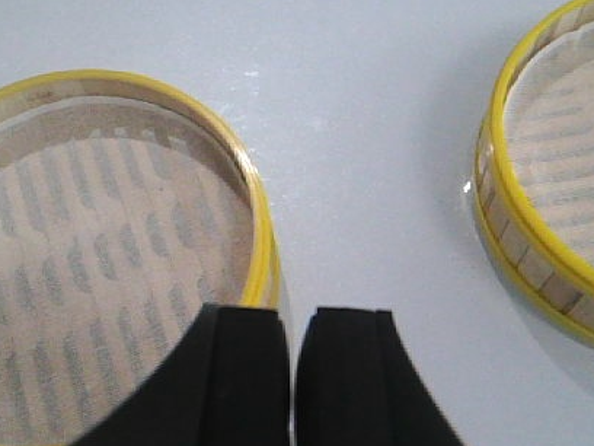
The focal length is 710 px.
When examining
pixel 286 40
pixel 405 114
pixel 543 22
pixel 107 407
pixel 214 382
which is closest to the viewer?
pixel 214 382

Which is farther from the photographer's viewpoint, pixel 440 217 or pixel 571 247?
pixel 440 217

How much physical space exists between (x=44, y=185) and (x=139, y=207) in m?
0.062

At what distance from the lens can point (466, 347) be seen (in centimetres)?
40.6

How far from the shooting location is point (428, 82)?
1.579 feet

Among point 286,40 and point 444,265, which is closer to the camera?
point 444,265

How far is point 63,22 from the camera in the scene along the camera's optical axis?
1.711 feet

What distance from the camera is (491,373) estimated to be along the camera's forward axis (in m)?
0.400

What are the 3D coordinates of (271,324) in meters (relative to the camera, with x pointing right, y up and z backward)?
(-0.004, -0.016, -0.110)

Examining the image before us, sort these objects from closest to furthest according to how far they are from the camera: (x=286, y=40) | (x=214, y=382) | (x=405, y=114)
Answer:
(x=214, y=382) < (x=405, y=114) < (x=286, y=40)

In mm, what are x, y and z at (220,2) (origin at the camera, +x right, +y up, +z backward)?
(-56, 162, -521)

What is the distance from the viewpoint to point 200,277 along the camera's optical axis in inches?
16.11

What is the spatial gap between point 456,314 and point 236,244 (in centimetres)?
13.3

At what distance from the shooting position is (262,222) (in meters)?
0.383

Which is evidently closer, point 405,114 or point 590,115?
point 590,115

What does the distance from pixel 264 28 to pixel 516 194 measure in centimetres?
23.3

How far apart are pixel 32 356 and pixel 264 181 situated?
172 mm

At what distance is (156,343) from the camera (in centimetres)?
39.8

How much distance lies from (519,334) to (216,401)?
34.7 centimetres

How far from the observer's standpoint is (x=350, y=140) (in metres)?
0.467

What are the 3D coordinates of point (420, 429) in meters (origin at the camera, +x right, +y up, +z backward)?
(0.015, -0.025, -0.087)

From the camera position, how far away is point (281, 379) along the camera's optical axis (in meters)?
0.096

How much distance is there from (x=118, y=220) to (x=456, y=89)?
0.776 ft
